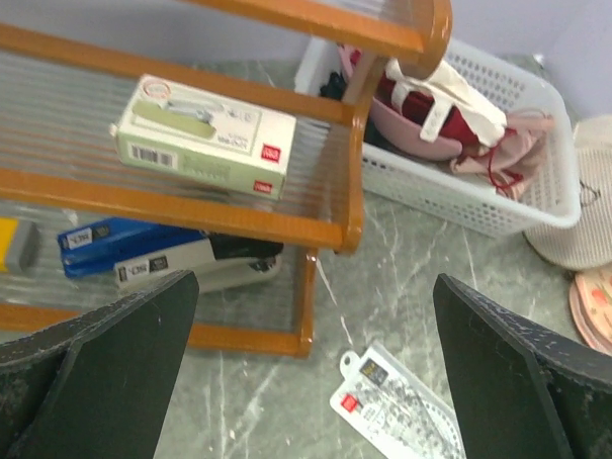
the surface at [55, 189] depth (from camera) - 279 millimeters.
depth to the surface at [154, 186] - 308 millimeters.
true distance the surface at [55, 189] to the surface at [249, 409] - 239 millimeters.
estimated depth of the surface at [462, 176] - 527 millimeters.
